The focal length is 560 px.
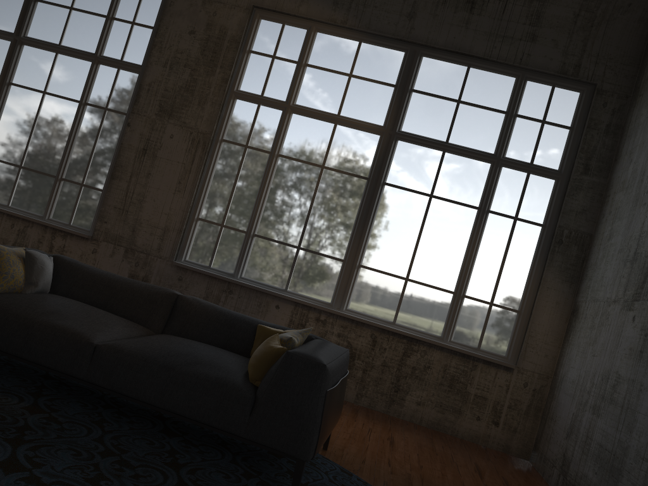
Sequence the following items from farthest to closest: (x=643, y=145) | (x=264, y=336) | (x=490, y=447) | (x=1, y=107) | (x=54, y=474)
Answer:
1. (x=1, y=107)
2. (x=490, y=447)
3. (x=643, y=145)
4. (x=264, y=336)
5. (x=54, y=474)

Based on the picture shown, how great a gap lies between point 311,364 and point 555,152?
185 inches

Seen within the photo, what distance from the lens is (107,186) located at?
715cm

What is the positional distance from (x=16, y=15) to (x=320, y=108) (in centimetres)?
440

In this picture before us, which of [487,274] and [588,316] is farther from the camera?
[487,274]

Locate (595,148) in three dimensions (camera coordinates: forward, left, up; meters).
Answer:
(6.41, -3.10, 1.29)

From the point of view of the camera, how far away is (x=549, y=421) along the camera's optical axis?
5.96 metres

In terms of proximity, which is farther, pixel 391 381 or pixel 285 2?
pixel 285 2

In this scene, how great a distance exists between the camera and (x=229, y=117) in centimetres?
707

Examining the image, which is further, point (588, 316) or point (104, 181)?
point (104, 181)

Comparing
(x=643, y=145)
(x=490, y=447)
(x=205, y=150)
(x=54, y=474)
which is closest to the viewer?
(x=54, y=474)

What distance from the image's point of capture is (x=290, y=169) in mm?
6927

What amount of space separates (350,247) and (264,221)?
1118 mm

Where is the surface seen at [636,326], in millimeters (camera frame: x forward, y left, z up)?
(4533, -2524, -531)

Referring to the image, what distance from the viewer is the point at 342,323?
664 cm

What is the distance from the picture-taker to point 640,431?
3965 millimetres

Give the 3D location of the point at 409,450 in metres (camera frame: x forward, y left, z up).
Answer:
(5.17, -0.78, -1.74)

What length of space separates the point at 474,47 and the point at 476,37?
0.12 metres

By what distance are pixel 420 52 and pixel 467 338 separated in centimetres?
347

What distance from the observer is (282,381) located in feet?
10.6

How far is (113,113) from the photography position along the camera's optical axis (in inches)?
287

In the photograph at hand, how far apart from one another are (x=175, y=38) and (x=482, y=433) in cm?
611

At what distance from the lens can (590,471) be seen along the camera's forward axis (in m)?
4.61
